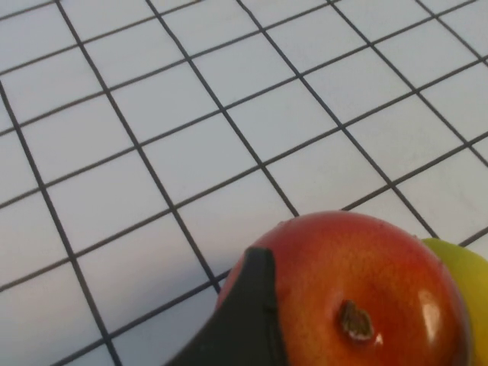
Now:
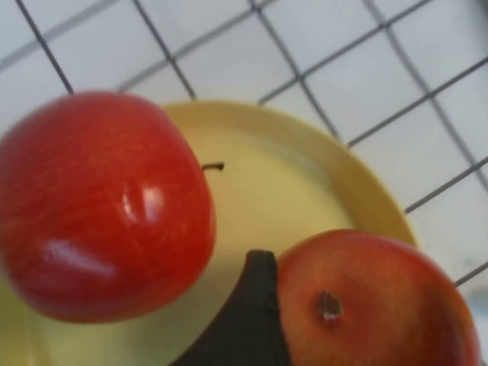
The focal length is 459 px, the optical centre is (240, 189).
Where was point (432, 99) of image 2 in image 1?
out of view
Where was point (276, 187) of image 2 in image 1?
out of view
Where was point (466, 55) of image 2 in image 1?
out of view
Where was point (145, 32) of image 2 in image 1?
out of view
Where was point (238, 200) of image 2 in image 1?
out of view
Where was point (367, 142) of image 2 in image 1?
out of view
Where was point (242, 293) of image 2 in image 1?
on the gripper
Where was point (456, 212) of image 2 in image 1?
out of view
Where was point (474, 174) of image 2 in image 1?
out of view
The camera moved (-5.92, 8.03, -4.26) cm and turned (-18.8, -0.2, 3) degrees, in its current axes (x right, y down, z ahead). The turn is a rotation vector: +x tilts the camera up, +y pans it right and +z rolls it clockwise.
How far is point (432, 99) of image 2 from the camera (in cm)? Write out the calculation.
Same point in image 1: out of view, so can't triangulate
Estimated depth ≈ 22.7 cm
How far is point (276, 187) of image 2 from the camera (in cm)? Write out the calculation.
Same point in image 1: out of view, so can't triangulate
Estimated depth ≈ 22.2 cm
